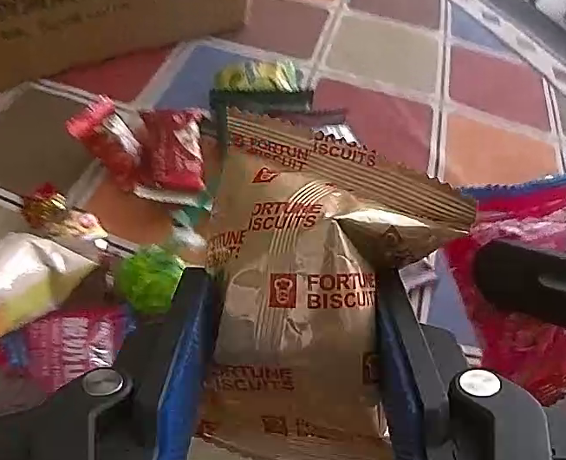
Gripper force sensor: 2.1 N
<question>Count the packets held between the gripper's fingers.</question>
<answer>There is one packet between the fingers.</answer>
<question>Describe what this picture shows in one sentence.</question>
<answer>A gripper with two dark fingers is around a shiny gold-brown packet of fortune biscuits, with assorted wrapped sweets and packets lying on a colourful checked surface behind it.</answer>
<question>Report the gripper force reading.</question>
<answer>2.1 N</answer>
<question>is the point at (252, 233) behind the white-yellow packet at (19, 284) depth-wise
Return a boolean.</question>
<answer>False</answer>
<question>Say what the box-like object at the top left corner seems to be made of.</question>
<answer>It seems to be made of cardboard.</answer>
